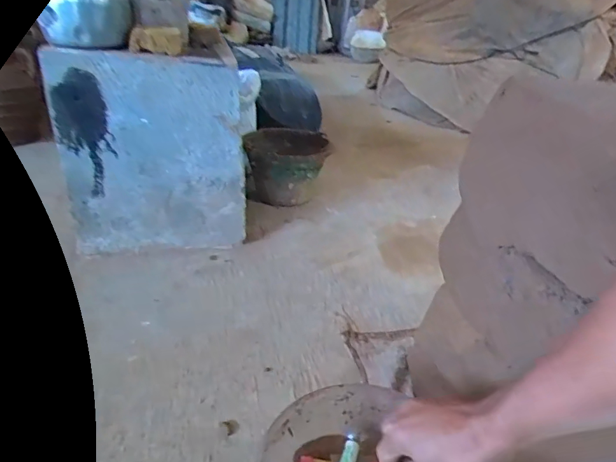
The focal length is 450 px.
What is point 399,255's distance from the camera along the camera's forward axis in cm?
103.1

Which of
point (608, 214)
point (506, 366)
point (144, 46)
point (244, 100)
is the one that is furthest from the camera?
point (244, 100)

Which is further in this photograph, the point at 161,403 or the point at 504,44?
the point at 504,44

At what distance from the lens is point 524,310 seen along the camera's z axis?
1.588 feet

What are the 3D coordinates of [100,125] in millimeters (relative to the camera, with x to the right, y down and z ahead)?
(-401, -204, 865)

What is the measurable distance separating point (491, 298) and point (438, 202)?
79.4 centimetres

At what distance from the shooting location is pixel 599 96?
0.433 meters

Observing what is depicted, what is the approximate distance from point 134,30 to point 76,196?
350 mm

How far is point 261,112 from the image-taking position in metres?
1.591

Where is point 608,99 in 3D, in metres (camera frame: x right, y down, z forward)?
(0.289, -0.126, 0.429)

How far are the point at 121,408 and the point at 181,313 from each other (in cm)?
22.9

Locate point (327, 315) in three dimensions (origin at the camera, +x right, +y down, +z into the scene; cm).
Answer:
(3.7, 16.3, 86.1)

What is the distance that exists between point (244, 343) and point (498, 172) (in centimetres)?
50.0

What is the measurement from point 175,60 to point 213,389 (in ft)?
1.967

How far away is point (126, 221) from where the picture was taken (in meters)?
0.964

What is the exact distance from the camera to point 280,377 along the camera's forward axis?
2.355ft

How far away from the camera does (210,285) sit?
92.0 cm

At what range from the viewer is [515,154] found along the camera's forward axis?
0.473 meters

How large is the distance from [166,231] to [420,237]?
0.624m

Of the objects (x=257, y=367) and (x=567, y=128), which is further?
(x=257, y=367)

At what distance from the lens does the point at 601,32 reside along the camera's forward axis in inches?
69.39

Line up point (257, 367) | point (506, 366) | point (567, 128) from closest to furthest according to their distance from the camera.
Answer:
point (567, 128) < point (506, 366) < point (257, 367)

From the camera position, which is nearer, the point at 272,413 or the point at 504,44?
the point at 272,413
